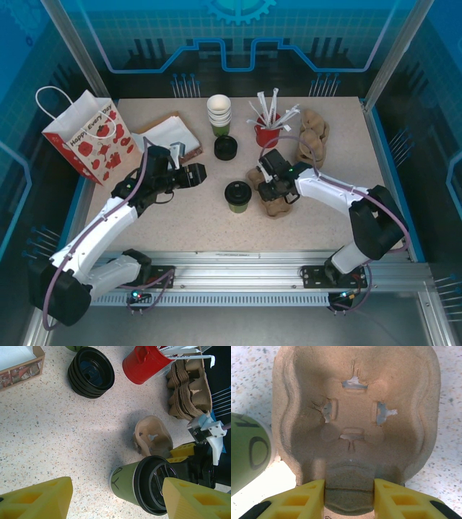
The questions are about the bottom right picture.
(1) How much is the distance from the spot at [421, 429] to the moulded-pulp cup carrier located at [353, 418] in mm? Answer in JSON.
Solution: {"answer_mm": 59}
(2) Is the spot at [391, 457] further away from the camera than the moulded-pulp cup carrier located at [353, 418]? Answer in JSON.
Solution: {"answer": false}
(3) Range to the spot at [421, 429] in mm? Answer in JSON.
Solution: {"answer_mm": 88}
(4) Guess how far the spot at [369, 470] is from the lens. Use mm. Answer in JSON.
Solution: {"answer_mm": 88}
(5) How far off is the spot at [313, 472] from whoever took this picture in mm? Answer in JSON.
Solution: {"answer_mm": 91}
